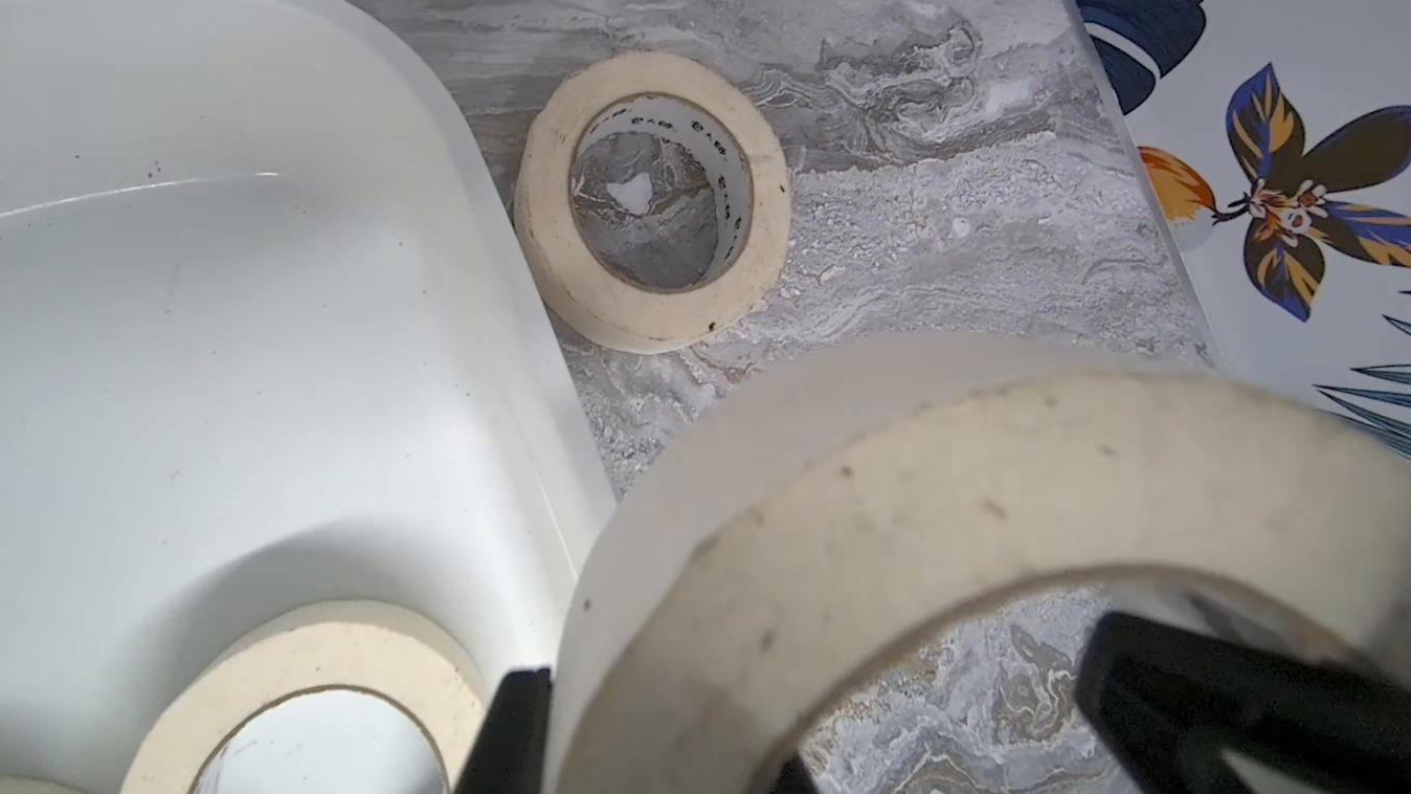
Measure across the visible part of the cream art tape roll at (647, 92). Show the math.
Physical size ~ 11.2 cm
Edge pixels: (595, 65), (708, 334)
Apparent size = sqrt((708 - 595)**2 + (334 - 65)**2) = 292 px
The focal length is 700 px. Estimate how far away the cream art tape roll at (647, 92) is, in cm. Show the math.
Depth = focal length * physical size / apparent size = 700 * 11.2 / 292 = 26.8 cm
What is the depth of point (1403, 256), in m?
0.365
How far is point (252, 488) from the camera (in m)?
0.259
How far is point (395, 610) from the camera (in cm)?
25.8
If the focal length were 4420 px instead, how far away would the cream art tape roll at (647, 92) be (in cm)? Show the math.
Depth = focal length * physical size / apparent size = 4420 * 11.2 / 292 = 169.5 cm
